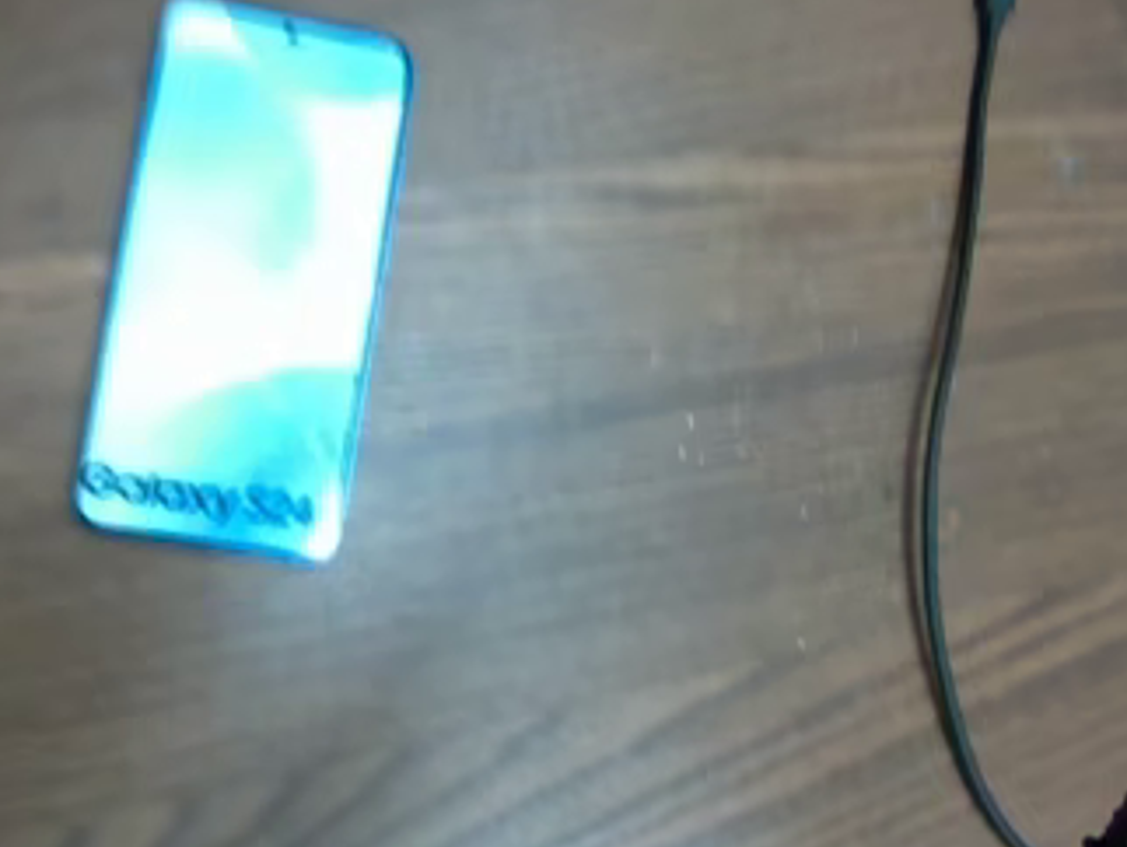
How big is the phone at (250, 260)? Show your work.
Real span ≈ 15.6 cm
Edge pixels: (204, 540), (292, 15)
Span in pixels = √((292 - 204)² + (540 - 15)²) = 532 px
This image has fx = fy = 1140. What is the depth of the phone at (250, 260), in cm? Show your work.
Depth = focal length × real span / span in pixels = 1140 × 15.6 / 532 = 33.4 cm
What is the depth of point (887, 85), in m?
0.385
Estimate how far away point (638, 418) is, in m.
0.359
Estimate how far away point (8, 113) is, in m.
0.326
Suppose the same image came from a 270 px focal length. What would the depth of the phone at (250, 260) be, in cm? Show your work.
Depth = focal length × real span / span in pixels = 270 × 15.6 / 532 = 7.9 cm
